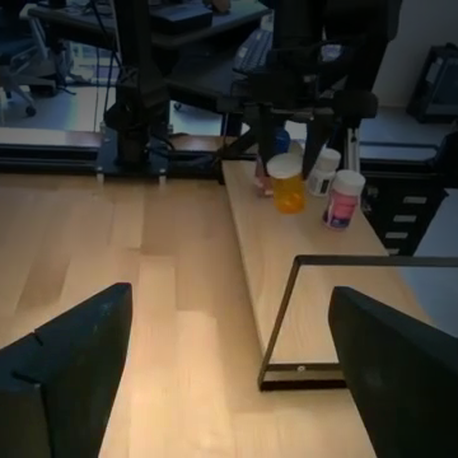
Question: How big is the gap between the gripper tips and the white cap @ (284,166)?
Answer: Around 44.6 centimeters.

